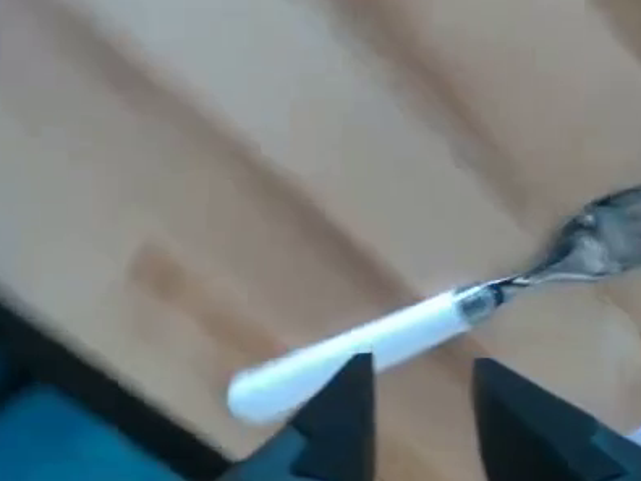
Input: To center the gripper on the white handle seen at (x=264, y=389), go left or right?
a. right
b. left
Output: b.
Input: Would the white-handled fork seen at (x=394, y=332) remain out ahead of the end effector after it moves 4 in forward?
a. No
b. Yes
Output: a.
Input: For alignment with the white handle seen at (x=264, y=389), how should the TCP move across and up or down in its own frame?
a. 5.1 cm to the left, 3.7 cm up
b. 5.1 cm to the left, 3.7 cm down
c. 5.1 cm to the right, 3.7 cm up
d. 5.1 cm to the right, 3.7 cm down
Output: b.
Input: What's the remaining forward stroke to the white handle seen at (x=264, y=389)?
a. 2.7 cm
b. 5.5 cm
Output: b.
